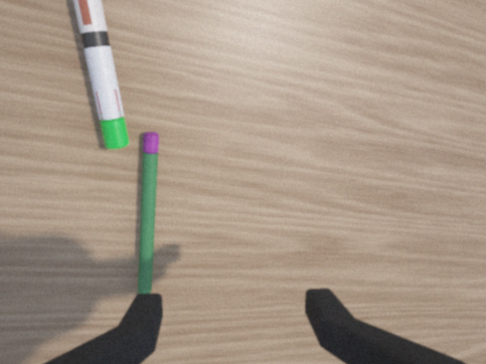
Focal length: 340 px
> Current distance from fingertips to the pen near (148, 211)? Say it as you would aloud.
Seven centimetres
